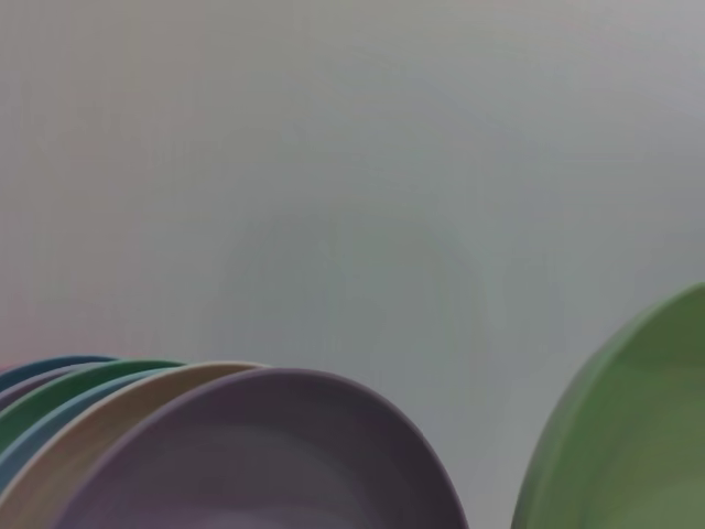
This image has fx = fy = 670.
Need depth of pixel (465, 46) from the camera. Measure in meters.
About 0.468 m.

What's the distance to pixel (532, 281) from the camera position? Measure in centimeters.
About 45.8 cm.

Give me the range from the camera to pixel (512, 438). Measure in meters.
About 0.444 m.

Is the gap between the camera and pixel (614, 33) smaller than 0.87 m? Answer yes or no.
Yes.

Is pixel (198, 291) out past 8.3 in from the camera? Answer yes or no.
Yes.

